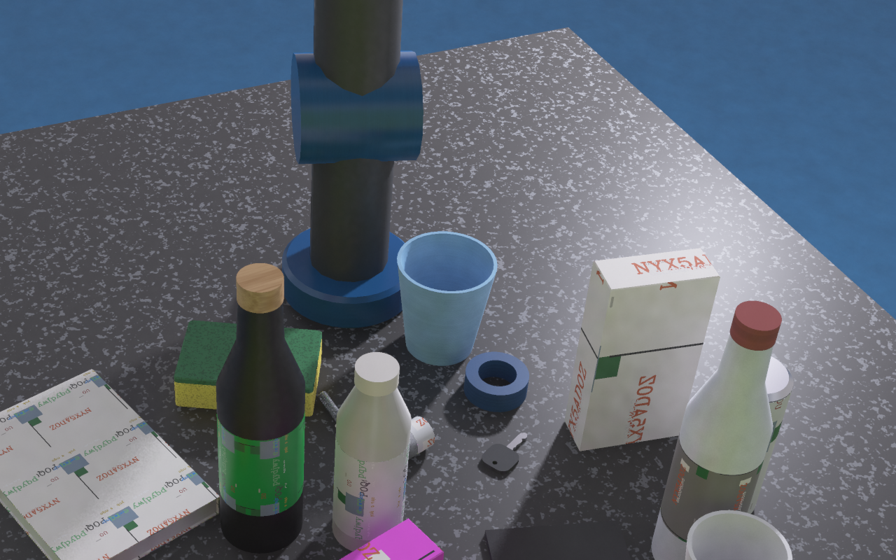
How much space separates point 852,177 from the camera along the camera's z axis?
3014 mm

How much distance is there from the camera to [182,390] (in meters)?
1.11

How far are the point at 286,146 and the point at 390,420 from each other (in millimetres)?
544

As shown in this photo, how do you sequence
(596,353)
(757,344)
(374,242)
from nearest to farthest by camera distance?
(757,344)
(596,353)
(374,242)

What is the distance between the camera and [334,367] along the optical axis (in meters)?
1.17

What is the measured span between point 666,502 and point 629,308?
0.14 m

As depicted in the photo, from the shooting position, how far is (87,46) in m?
3.19

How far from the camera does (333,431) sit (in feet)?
3.65

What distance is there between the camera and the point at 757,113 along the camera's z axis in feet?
10.48

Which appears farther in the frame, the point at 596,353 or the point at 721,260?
the point at 721,260

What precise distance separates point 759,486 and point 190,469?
1.399 ft

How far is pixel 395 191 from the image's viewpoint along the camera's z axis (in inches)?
54.16

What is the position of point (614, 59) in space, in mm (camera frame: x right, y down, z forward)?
(398, -524, 3334)

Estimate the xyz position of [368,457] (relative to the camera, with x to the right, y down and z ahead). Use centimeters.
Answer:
(-5.4, 12.1, 95.4)

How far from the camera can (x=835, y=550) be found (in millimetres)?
1055

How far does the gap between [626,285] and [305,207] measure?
0.43 meters

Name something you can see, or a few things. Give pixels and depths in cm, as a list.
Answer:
- cup (444, 313): 113.4 cm

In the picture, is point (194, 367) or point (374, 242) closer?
point (194, 367)
